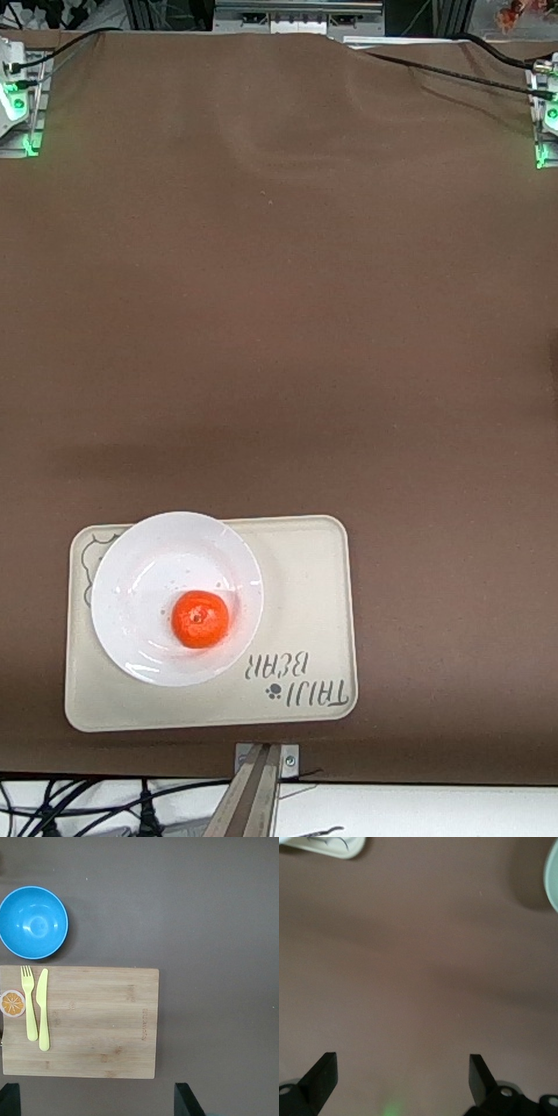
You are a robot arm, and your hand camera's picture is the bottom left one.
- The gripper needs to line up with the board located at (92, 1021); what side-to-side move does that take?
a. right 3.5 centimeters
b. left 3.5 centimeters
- b
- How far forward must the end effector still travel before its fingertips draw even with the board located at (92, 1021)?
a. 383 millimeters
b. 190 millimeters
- a
